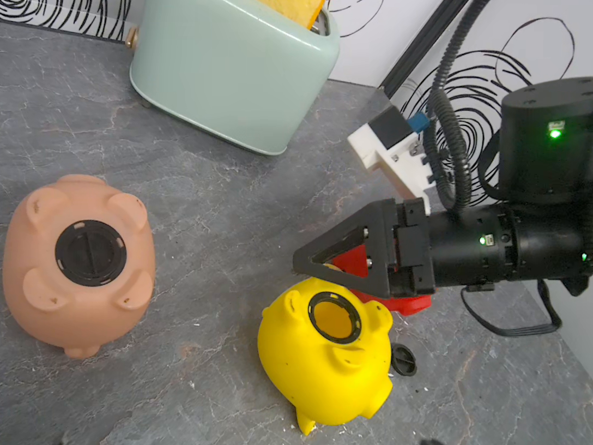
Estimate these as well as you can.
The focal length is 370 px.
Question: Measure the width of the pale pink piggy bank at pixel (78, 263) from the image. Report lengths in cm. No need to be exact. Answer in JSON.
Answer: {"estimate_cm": 10}

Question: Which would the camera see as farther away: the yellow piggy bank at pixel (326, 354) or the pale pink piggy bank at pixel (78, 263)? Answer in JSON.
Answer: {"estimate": "yellow piggy bank"}

